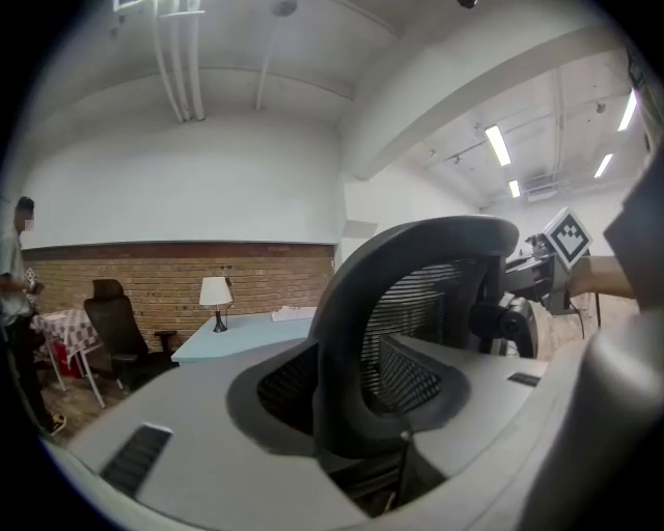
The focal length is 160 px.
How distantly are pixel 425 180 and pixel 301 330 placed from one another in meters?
2.796

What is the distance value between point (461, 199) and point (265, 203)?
3.934 m

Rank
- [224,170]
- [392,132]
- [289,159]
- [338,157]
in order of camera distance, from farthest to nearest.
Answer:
[338,157] → [289,159] → [224,170] → [392,132]

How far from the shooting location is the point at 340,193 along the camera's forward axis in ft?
4.634

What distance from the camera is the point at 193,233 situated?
0.964m

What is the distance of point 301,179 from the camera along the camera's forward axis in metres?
1.407

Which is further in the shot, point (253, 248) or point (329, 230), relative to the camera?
point (329, 230)

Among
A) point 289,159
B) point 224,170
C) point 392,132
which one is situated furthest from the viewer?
point 289,159

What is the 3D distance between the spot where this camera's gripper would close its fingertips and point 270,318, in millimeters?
1160

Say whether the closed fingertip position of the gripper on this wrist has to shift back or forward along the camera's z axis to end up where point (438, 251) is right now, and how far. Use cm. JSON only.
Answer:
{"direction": "back", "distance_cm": 2.8}

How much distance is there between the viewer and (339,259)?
4.870ft

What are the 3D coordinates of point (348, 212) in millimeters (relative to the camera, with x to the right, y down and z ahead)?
(98, -460, 1351)

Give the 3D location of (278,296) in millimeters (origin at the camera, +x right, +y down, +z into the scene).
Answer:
(-520, 289, 1326)

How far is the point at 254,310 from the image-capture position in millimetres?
1222

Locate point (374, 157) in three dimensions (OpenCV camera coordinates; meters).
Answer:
(0.301, -0.873, 1.118)

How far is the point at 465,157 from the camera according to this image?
6.455 feet

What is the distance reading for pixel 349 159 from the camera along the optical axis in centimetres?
140.9

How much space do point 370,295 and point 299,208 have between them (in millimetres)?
1454

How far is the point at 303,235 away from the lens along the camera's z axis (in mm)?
1397

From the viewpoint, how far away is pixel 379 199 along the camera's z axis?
1.666 m

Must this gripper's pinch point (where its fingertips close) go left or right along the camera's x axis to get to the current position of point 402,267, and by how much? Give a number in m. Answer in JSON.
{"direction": "right", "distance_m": 0.028}

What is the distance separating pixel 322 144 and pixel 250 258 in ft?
4.810

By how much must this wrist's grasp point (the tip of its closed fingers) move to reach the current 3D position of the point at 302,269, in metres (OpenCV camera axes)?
(-0.333, -0.002, 1.333)

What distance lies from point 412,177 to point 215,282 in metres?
2.652

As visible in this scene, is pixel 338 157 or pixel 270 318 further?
pixel 338 157

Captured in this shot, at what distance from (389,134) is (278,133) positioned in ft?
3.742

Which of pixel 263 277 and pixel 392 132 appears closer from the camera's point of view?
pixel 392 132
